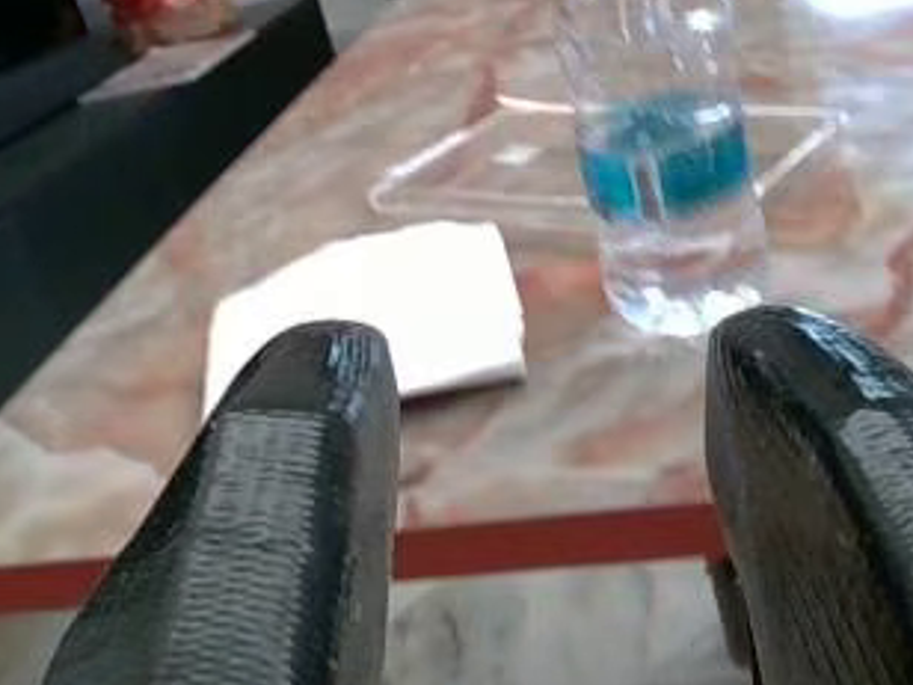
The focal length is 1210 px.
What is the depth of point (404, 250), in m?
0.448
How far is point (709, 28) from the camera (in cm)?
35.8
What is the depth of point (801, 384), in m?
0.080
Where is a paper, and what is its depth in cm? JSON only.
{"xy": [434, 283], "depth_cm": 42.4}
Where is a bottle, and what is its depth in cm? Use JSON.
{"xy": [644, 28], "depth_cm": 34.8}
